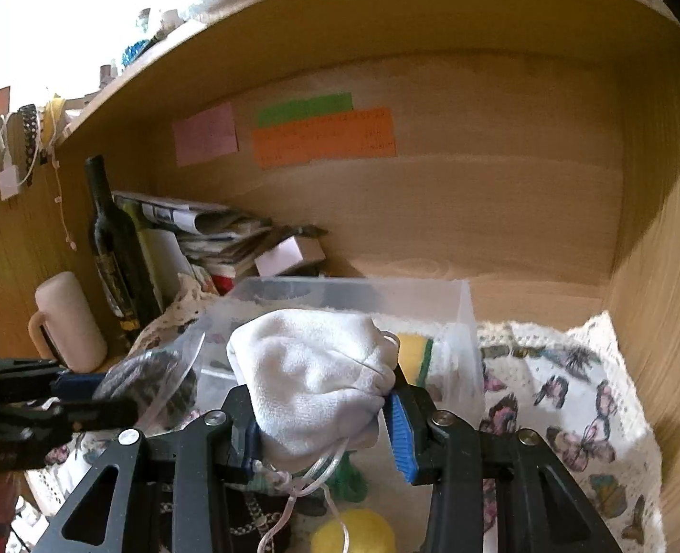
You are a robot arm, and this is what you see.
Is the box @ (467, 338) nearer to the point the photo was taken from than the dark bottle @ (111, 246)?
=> yes
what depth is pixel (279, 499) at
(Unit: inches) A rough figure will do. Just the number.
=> 6
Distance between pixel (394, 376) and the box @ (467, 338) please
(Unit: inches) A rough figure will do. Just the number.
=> 6
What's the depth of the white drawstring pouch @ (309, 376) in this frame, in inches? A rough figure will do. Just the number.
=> 3
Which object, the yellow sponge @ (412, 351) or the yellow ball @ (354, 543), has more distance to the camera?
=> yellow sponge
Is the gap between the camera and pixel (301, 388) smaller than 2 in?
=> no
